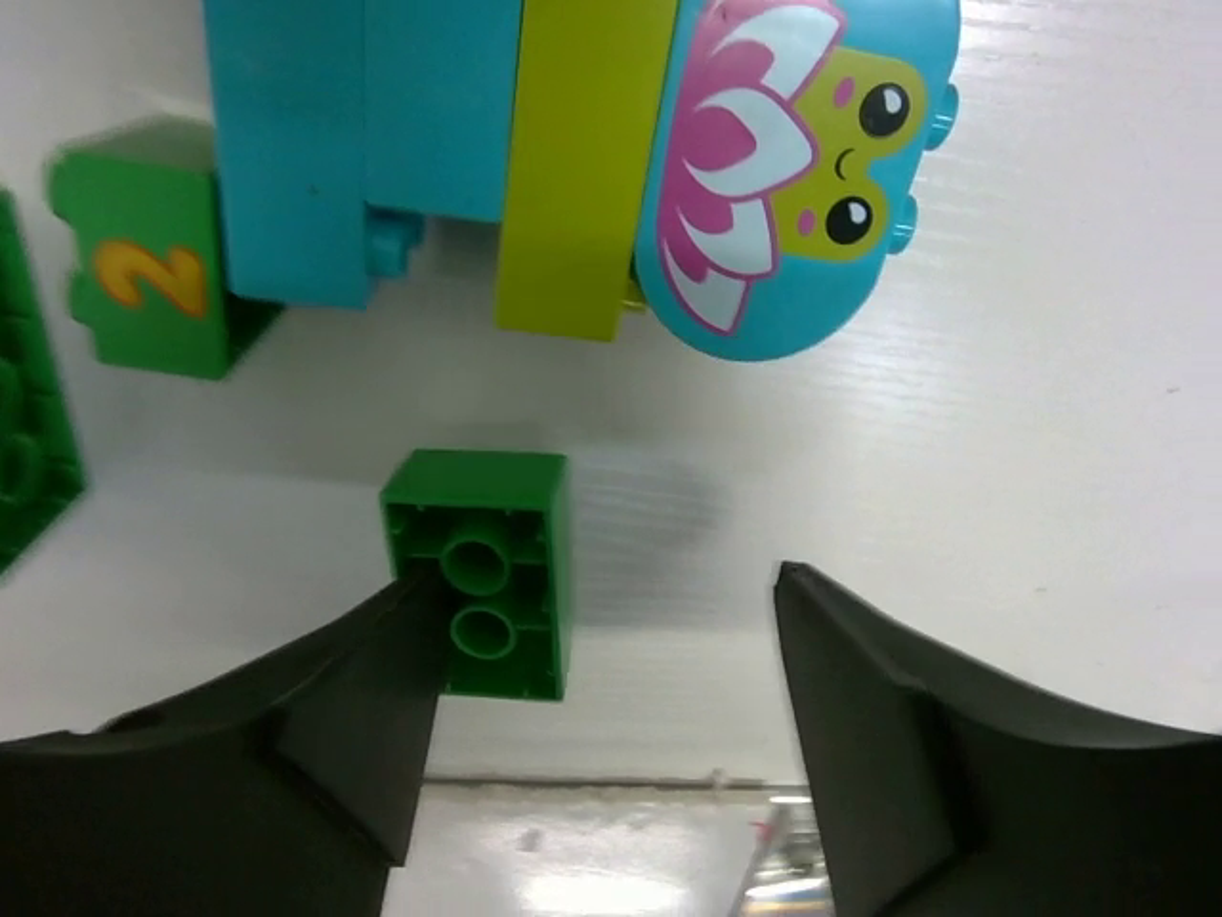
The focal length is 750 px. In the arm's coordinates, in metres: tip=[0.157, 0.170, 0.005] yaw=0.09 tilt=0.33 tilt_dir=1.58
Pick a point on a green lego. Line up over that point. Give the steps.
Green lego: at (485, 514)
Going straight down, the gripper lands at: (608, 505)
Error right in the image ≈ -0.024 m
Error up in the image ≈ 0.015 m
Image right, in the arm's axes = (cos(yaw), sin(yaw)) = (cos(0.09), sin(0.09)) = (0.996, 0.090)
Image up, in the arm's axes = (-sin(yaw), cos(yaw)) = (-0.090, 0.996)
Move = error right × image right + error up × image up = -0.024 × (0.996, 0.090) + 0.015 × (-0.090, 0.996) = (-0.025, 0.013) m
Goal = tip + move = (0.157, 0.170) + (-0.025, 0.013) = (0.132, 0.183) m
Distance to move = √((-0.025)² + 0.013²) = 0.028 m
Lined up before moving (within 0.02 m)? 0.028 ≥ 0.02, so no
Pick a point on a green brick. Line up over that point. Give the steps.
Green brick: at (41, 463)
Going straight down, the gripper lands at: (608, 505)
Error right in the image ≈ -0.111 m
Error up in the image ≈ 0.021 m
Image right, in the arm's axes = (cos(yaw), sin(yaw)) = (cos(0.09), sin(0.09)) = (0.996, 0.090)
Image up, in the arm's axes = (-sin(yaw), cos(yaw)) = (-0.090, 0.996)
Move = error right × image right + error up × image up = -0.111 × (0.996, 0.090) + 0.021 × (-0.090, 0.996) = (-0.112, 0.011) m
Goal = tip + move = (0.157, 0.170) + (-0.112, 0.011) = (0.045, 0.181) m
Distance to move = √((-0.112)² + 0.011²) = 0.113 m
Lined up before moving (within 0.02 m)? 0.113 ≥ 0.02, so no
